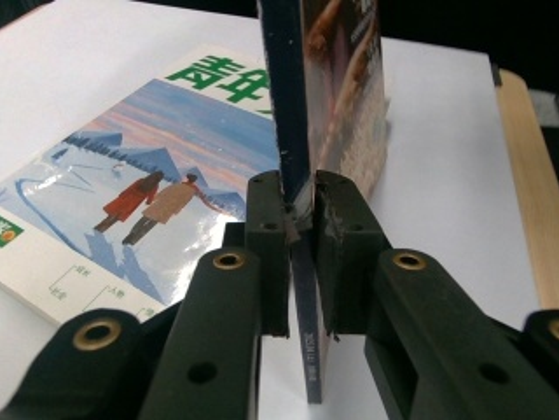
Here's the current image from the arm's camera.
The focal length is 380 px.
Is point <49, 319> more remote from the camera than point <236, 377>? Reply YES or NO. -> YES.
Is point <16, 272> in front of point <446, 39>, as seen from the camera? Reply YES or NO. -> YES.
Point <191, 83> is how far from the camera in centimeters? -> Approx. 30.9 cm.
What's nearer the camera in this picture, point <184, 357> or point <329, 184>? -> Point <184, 357>.
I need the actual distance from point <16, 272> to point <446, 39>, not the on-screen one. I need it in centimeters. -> Approx. 124.3 cm.
